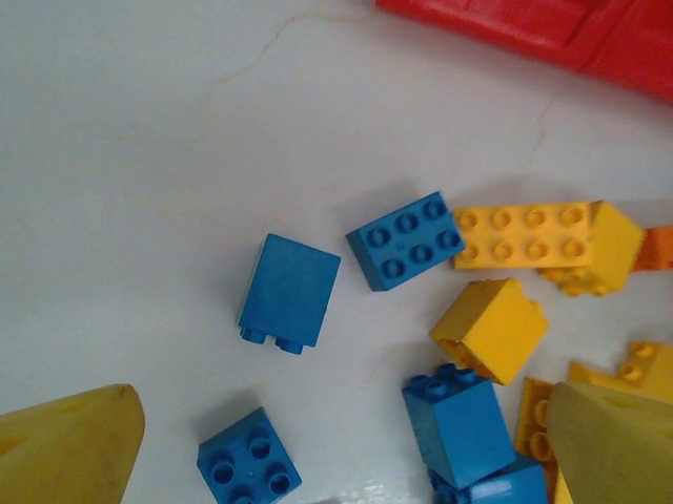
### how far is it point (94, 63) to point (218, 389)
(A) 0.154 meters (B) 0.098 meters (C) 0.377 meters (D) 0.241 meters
(A) 0.154 meters

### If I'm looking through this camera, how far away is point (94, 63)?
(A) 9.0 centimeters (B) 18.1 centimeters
(B) 18.1 centimeters

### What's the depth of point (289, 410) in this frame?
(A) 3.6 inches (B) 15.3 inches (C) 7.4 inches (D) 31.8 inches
(C) 7.4 inches

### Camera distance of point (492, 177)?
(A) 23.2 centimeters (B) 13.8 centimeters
(A) 23.2 centimeters

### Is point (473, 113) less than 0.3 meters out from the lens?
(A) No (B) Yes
(B) Yes

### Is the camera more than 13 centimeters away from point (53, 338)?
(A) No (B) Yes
(B) Yes

